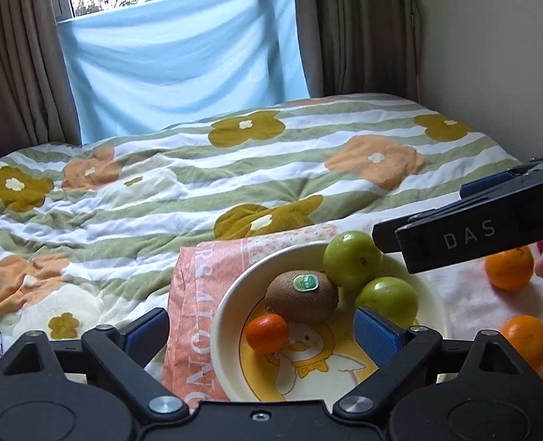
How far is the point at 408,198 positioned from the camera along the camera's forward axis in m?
0.73

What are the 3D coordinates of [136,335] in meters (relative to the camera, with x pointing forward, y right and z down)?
(0.108, -0.050, 0.042)

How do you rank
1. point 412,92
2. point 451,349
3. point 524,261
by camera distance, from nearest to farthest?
point 451,349, point 524,261, point 412,92

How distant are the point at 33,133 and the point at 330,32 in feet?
4.62

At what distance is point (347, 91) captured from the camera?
1.43 meters

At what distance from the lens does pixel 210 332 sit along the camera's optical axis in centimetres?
27.5

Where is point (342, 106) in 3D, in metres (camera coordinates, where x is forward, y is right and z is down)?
(1.132, 0.266, -0.425)

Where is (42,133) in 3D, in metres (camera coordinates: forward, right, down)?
(1.156, -1.028, -0.412)

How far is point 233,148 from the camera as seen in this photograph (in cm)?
98.7

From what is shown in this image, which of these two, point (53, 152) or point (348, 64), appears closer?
point (53, 152)

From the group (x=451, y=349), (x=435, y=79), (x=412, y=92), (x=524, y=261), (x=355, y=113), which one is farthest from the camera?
(x=412, y=92)

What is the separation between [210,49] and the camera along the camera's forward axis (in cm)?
131.9

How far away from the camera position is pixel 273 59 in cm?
142.6

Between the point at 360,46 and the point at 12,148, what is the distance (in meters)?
1.67

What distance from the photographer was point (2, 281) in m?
0.59

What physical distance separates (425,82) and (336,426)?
63.42 inches

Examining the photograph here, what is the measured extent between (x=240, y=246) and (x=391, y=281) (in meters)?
0.18

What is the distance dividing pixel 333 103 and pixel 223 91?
0.57 meters

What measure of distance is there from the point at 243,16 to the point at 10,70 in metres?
1.07

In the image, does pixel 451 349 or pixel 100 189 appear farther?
pixel 100 189

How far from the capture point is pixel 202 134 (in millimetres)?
1077

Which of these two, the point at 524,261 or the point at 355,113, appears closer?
the point at 524,261

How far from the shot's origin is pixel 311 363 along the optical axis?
0.25 meters
